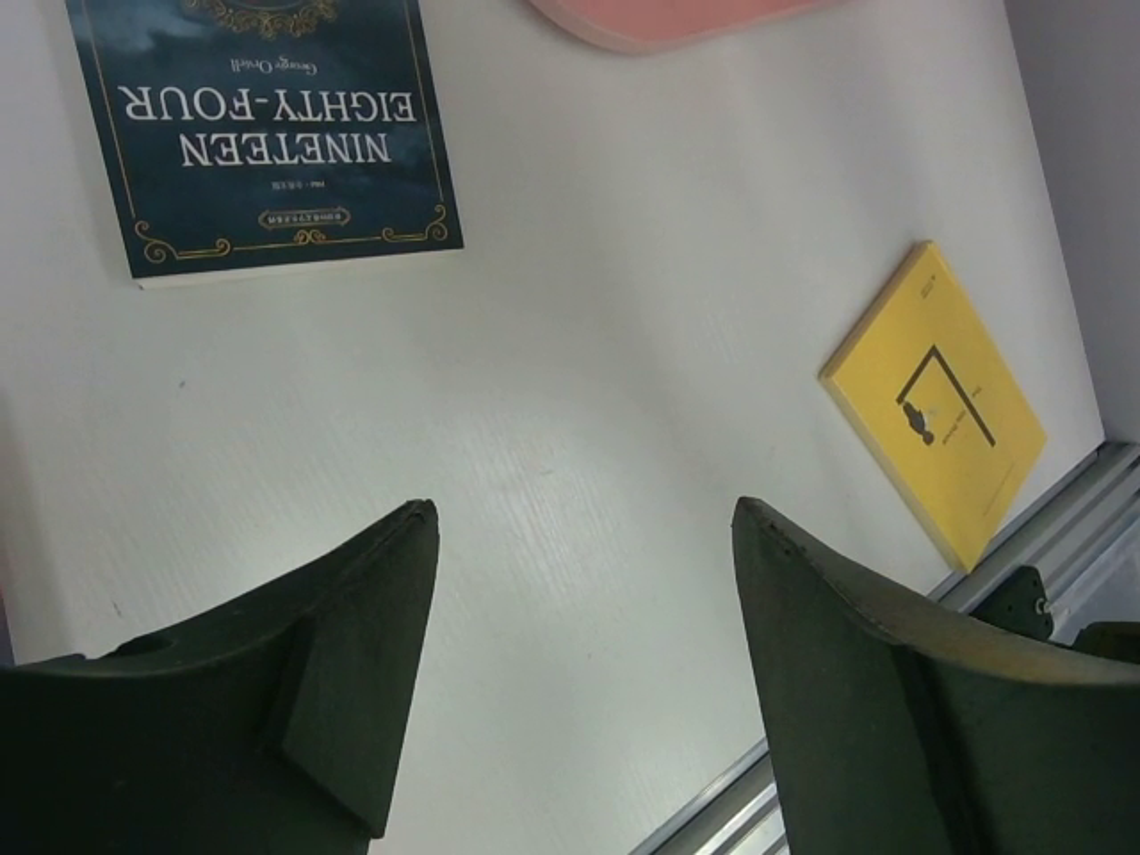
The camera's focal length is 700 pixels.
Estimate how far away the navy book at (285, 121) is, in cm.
29.9
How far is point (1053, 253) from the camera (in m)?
0.615
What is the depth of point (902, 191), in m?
0.520
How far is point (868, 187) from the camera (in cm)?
50.3
